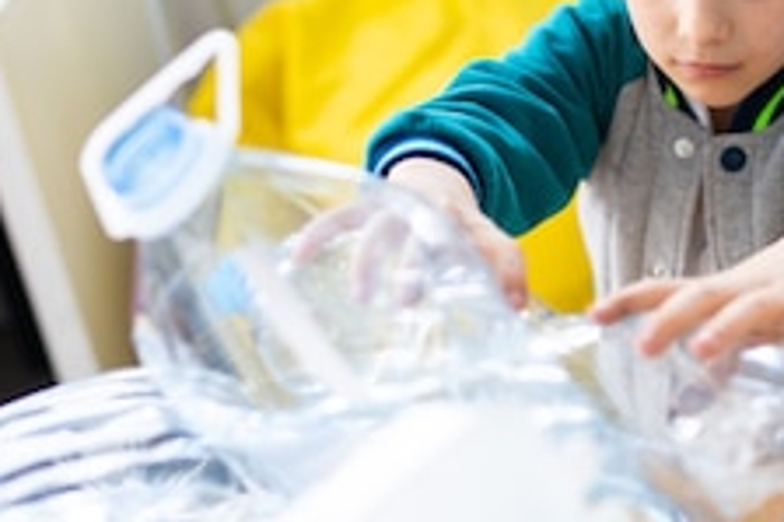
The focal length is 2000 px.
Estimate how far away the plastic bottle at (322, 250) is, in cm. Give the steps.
Edge pixels: (203, 37), (492, 380)
True span ≈ 16.9 cm
Span in pixels = √((492 − 203)² + (380 − 37)²) = 449 px
Depth = focal length × true span ÷ span in pixels = 2000 × 16.9 ÷ 449 = 75.3 cm
